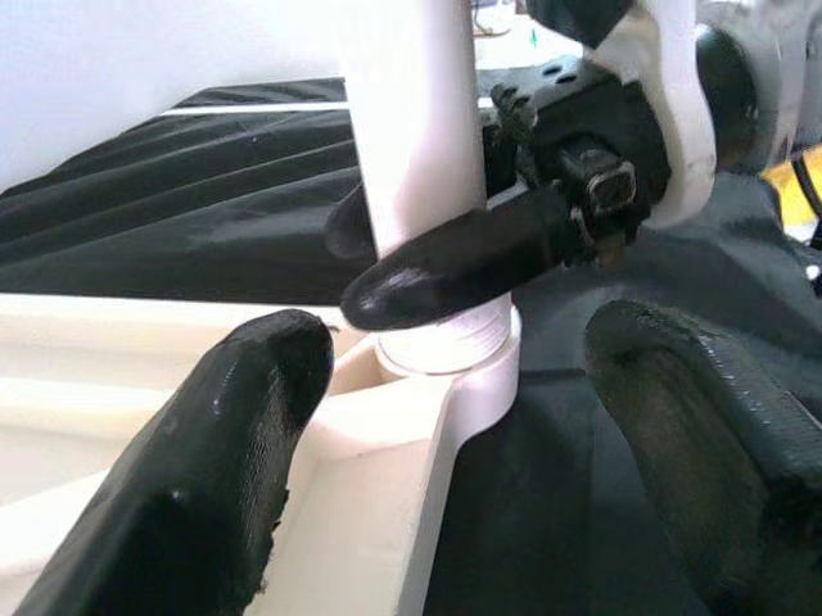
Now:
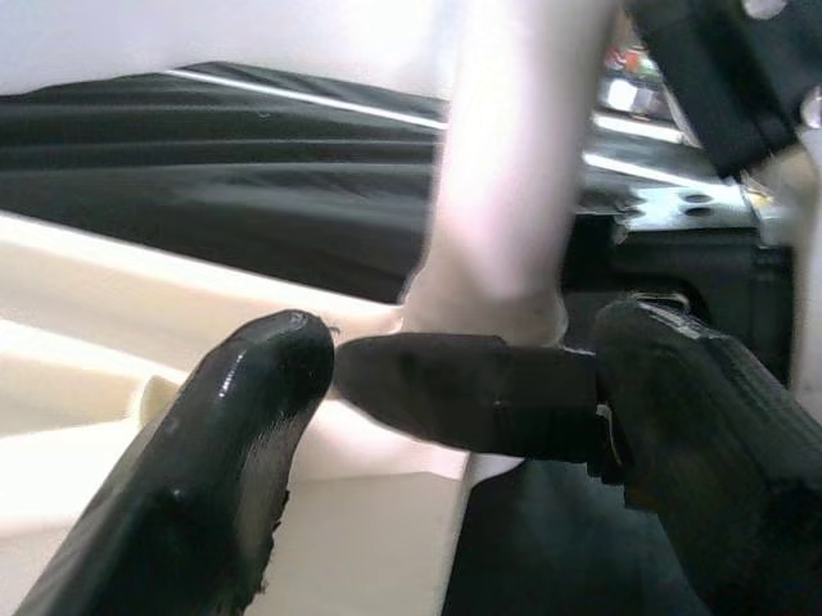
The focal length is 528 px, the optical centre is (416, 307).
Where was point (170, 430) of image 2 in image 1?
on the gripper
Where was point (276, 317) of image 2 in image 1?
on the gripper
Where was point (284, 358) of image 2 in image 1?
on the gripper
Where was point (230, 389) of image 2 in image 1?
on the gripper
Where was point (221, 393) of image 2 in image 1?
on the gripper
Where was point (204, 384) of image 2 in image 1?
on the gripper
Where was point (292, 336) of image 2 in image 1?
on the gripper
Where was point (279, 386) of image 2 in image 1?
on the gripper
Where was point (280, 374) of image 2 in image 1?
on the gripper
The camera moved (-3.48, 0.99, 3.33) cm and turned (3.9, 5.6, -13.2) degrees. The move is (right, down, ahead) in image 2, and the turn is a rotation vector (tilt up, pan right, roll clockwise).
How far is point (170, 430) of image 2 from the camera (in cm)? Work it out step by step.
In image 1: it moves with the camera, so can't triangulate
Depth by eye ≈ 6.2 cm
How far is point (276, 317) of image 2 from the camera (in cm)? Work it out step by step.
In image 1: it moves with the camera, so can't triangulate
Depth by eye ≈ 9.5 cm
